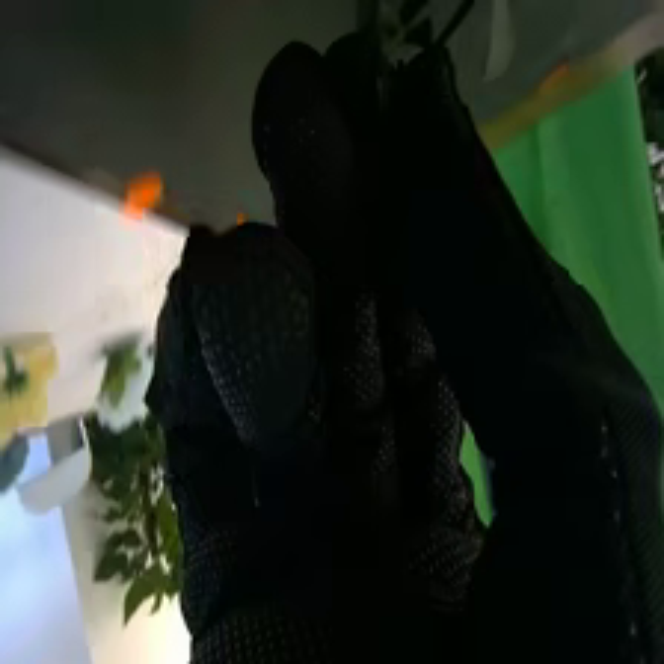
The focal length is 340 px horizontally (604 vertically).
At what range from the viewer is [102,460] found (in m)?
2.29

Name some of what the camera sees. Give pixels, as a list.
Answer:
- thin green stem (398, 19)

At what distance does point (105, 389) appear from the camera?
28.1cm

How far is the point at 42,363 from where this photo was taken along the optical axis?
0.20 metres
